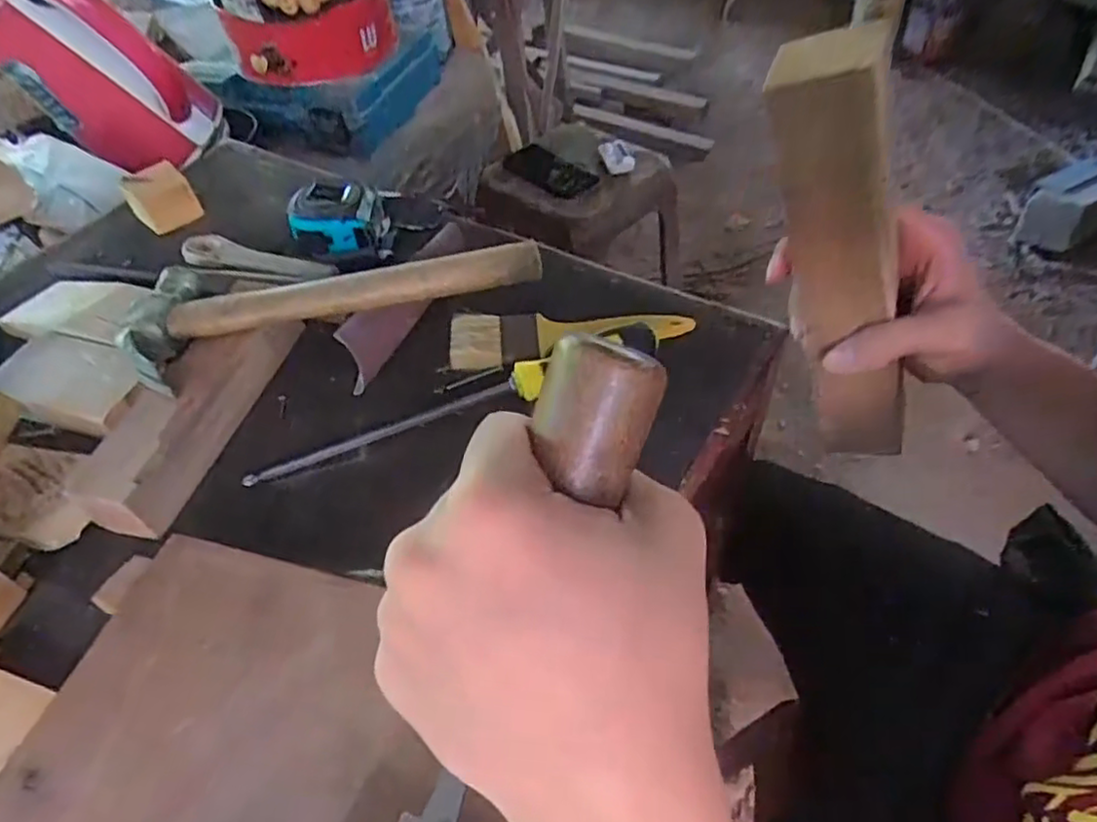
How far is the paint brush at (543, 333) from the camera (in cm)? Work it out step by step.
Opposite edges: (450, 330), (693, 330)
Physical size parallel to the image plane ≈ 18.1 cm
Size in pixels = 693 − 450 = 243 px
Focal length ≈ 670 px
Distance from the camera = focal length × physical size / size in pixels = 670 × 18.1 / 243 = 49.9 cm
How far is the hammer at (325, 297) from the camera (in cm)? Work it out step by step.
Opposite edges: (135, 366), (533, 242)
Physical size parallel to the image plane ≈ 29.4 cm
Size in pixels = √((533 − 135)² + (366 − 242)²) = 417 px
Distance from the camera = focal length × physical size / size in pixels = 670 × 29.4 / 417 = 47.2 cm
